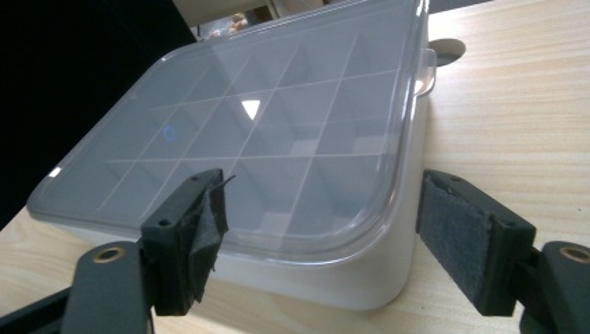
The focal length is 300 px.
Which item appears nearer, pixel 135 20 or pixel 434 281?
pixel 434 281

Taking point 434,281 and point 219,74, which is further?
point 219,74

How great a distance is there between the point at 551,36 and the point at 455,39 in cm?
7.4

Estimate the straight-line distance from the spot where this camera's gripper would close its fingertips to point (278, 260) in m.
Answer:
0.040

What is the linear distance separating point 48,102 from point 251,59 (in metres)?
0.899

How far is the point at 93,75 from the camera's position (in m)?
1.026

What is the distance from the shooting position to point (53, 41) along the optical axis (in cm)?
92.0

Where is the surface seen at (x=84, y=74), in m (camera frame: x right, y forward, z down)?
(-0.695, 0.993, -0.310)

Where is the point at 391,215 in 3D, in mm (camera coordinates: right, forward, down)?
(40, 123, 19)

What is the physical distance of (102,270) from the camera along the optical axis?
6.1cm

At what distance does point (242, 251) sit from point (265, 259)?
1.2 cm

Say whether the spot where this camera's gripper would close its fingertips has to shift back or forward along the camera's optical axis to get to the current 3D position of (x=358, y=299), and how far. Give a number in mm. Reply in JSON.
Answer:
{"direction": "forward", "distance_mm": 50}

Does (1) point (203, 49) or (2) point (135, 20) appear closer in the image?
(1) point (203, 49)

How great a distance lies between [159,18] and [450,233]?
1376 millimetres

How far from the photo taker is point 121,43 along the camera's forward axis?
3.719ft

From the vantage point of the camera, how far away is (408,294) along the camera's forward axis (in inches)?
6.94

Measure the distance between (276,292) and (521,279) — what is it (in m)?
0.163

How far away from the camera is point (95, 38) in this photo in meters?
1.041

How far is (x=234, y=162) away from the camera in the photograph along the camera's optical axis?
0.732 feet

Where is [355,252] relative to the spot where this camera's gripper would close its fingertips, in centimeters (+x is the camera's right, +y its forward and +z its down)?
(1.6, 0.8, 2.5)

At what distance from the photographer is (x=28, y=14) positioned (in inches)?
34.12

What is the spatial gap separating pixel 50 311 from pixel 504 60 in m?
0.324

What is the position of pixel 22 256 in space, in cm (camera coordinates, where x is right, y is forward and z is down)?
(-32.7, 36.2, 10.7)

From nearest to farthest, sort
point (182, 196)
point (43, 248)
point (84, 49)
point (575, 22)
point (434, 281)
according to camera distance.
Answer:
point (182, 196)
point (434, 281)
point (575, 22)
point (43, 248)
point (84, 49)

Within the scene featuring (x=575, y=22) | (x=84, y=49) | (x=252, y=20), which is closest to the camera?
(x=575, y=22)

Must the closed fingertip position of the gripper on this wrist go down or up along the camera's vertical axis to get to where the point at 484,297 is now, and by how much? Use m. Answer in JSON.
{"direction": "down", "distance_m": 0.022}

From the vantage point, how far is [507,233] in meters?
0.064
